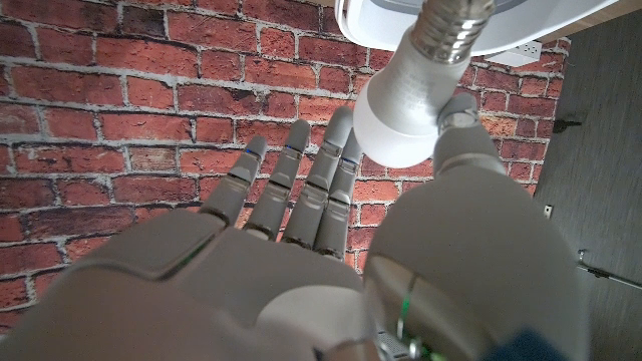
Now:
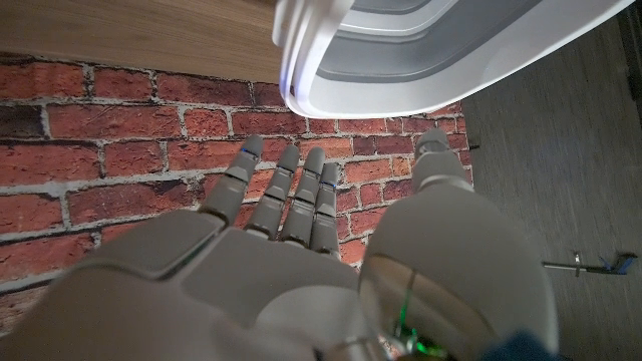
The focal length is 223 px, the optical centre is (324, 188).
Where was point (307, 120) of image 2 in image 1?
[368, 54]
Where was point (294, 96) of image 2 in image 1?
[346, 22]
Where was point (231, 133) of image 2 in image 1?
[296, 57]
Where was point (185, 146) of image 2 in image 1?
[258, 62]
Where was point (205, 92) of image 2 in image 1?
[279, 12]
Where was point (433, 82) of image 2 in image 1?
[495, 23]
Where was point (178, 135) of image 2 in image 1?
[253, 51]
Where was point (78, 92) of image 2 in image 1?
[186, 2]
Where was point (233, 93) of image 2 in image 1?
[303, 16]
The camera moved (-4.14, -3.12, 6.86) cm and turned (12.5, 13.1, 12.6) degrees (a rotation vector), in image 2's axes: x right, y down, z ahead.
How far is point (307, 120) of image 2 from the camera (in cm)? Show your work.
Same point in image 1: (368, 54)
Lens distortion: small, but non-square pixels can throw off triangulation
Depth ≈ 60.7 cm
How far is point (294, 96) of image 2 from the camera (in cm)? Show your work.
Same point in image 1: (346, 22)
Lens distortion: small, but non-square pixels can throw off triangulation
Depth ≈ 21.9 cm
